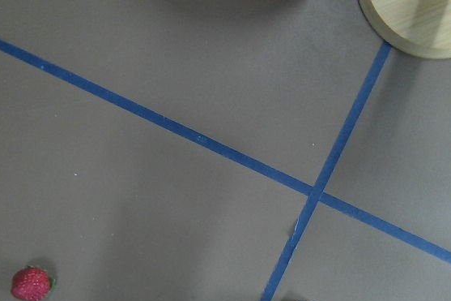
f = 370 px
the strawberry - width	0.031 m
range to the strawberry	0.331 m
